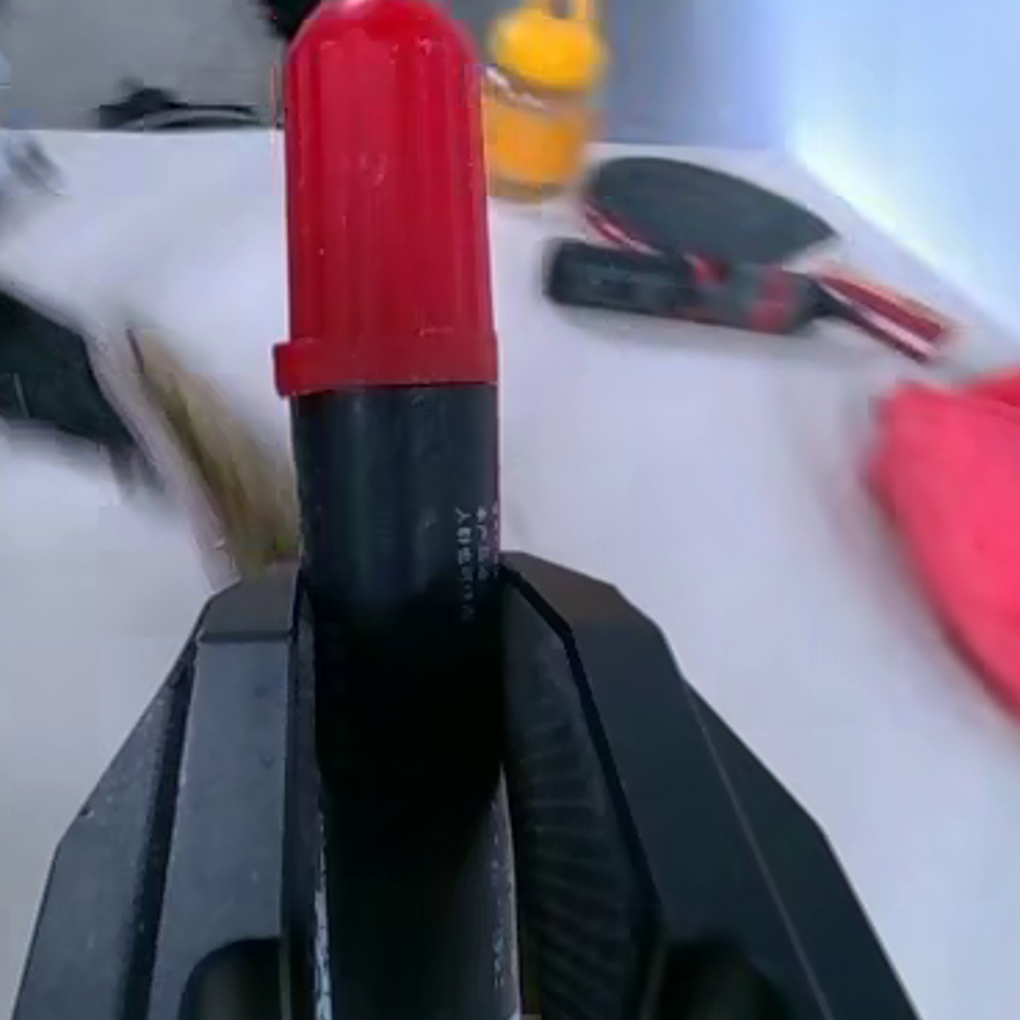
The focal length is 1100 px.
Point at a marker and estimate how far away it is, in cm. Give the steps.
Pixel: (385, 360)
Endpoints: (303, 582), (499, 575)
Size in the image = √((499 − 303)² + (582 − 575)²) = 196 px
True size ≈ 1.7 cm
Depth = focal length × true size / size in the image = 1100 × 1.7 / 196 = 9.5 cm
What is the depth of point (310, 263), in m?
0.093
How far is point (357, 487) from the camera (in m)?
0.091
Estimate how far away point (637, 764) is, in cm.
6.6
